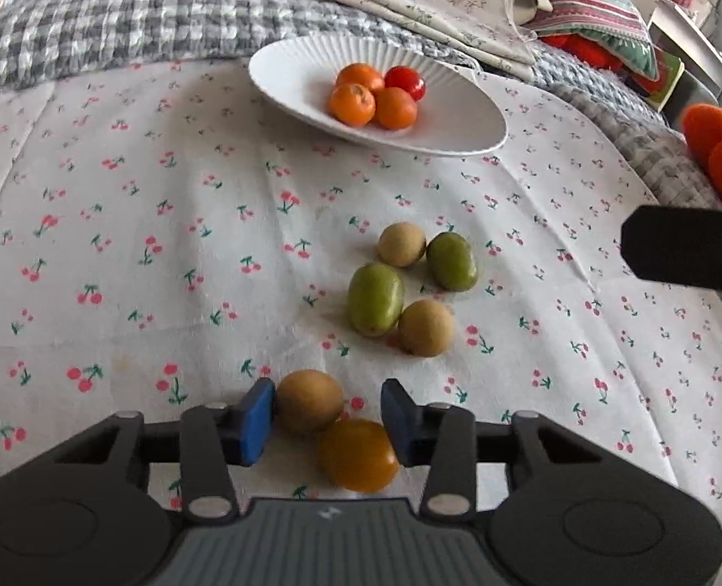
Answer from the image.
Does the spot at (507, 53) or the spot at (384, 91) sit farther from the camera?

The spot at (507, 53).

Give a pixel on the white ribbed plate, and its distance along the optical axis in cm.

(443, 134), 31 cm

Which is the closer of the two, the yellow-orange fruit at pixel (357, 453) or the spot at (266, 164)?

The yellow-orange fruit at pixel (357, 453).

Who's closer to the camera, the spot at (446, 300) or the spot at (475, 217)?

The spot at (446, 300).

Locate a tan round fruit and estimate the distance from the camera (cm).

(308, 401), 15 cm

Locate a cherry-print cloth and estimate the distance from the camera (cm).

(117, 232), 20 cm

